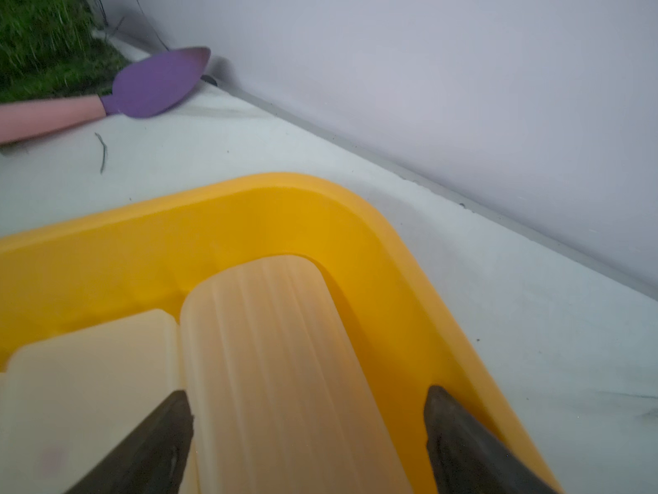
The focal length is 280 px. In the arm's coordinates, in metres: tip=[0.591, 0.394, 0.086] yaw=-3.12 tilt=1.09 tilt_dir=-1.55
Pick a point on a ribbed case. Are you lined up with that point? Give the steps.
Ribbed case: pixel (277, 368)
Spot straight below the gripper: (305, 416)
Error right in the picture ≈ -0.013 m
Error up in the picture ≈ 0.018 m
Picture right, in the arm's axes = (cos(yaw), sin(yaw)) = (cos(-3.12), sin(-3.12)) = (-1.000, -0.022)
Picture up, in the arm's axes = (-sin(yaw), cos(yaw)) = (0.022, -1.000)
Move = error right · picture right + error up · picture up = -0.013 · (-1.000, -0.022) + 0.018 · (0.022, -1.000) = (0.013, -0.018) m
New position = tip + move = (0.591, 0.394) + (0.013, -0.018) = (0.604, 0.376) m
Length of the move = √(0.013² + (-0.018)²) = 0.022 m
Lined up (within 0.02 m)? 0.022 ≥ 0.02, so no
